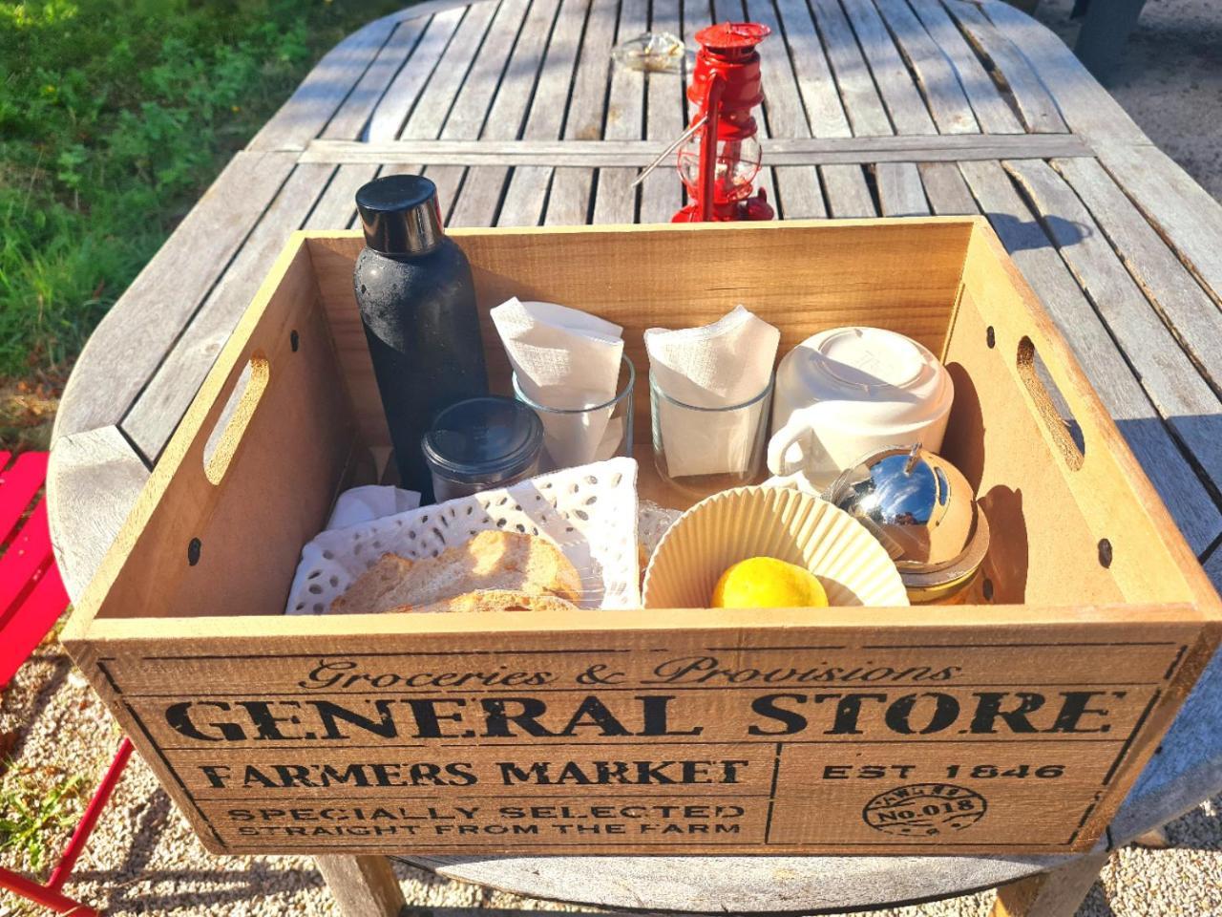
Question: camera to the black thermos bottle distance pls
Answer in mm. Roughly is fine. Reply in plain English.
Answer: Depth: 767 mm.

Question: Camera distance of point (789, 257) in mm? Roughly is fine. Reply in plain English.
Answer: The depth is 832 mm.

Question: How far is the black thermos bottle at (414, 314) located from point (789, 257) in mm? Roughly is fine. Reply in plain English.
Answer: Just about 258 mm.

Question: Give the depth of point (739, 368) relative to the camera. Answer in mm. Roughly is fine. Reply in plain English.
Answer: 784 mm or so.

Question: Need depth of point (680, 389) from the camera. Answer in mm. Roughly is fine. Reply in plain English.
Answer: Roughly 793 mm.

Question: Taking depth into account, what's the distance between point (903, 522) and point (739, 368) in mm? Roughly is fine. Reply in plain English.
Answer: Somewhere around 144 mm.

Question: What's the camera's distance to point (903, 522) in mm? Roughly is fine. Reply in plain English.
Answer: 733 mm, roughly.

